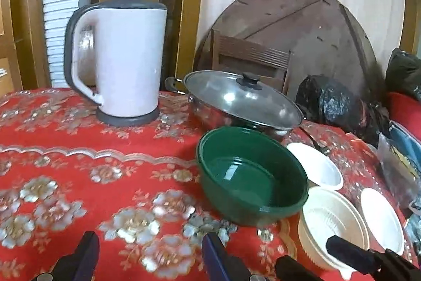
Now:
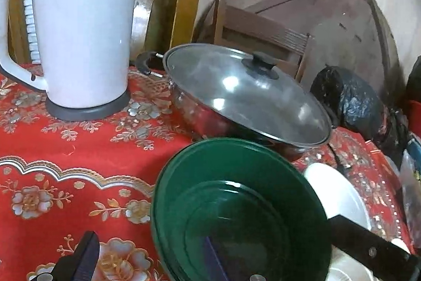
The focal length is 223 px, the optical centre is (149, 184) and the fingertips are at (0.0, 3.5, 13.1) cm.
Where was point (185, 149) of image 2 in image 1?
[206, 133]
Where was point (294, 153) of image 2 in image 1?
[279, 134]
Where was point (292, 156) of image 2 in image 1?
[277, 138]
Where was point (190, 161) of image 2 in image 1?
[211, 140]
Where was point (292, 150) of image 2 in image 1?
[276, 132]
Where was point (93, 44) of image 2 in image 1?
[138, 72]
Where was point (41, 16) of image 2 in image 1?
[103, 51]
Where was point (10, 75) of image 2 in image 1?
[79, 92]
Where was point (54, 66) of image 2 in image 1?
[111, 86]
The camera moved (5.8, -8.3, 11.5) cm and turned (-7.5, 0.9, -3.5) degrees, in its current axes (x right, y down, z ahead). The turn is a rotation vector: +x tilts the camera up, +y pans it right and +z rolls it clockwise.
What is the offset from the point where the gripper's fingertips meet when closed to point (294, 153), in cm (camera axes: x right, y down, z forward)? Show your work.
In image 1: (279, 134)
Lens distortion: too large to triangulate
Estimated depth ≈ 22.7 cm
Right of the camera ≈ 17.5 cm
Down from the camera ≈ -3.8 cm
Offset = (right, down, depth) − fingertips = (17.5, -3.8, 22.7) − (0.0, 3.5, 13.1) = (17.5, -7.3, 9.6) cm
Is that point where the fingertips would close? no
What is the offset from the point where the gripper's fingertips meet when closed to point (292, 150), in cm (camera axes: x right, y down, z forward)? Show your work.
In image 1: (276, 132)
Lens distortion: too large to triangulate
Estimated depth ≈ 22.0 cm
Right of the camera ≈ 16.6 cm
Down from the camera ≈ -3.9 cm
Offset = (right, down, depth) − fingertips = (16.6, -3.9, 22.0) − (0.0, 3.5, 13.1) = (16.6, -7.4, 8.9) cm
Is that point where the fingertips would close? no
